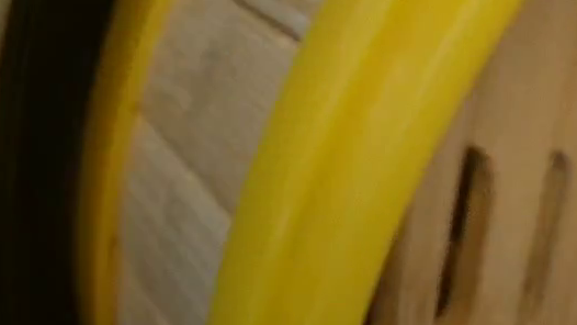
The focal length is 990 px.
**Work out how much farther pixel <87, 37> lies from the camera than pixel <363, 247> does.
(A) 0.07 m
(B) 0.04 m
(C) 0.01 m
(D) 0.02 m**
B

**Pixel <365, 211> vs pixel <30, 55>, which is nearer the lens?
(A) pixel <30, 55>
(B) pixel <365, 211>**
B

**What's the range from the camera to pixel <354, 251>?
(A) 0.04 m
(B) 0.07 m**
B

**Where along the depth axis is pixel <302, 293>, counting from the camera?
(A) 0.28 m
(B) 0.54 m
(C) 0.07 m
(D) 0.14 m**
C

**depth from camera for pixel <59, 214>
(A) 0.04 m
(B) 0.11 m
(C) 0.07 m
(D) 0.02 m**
B

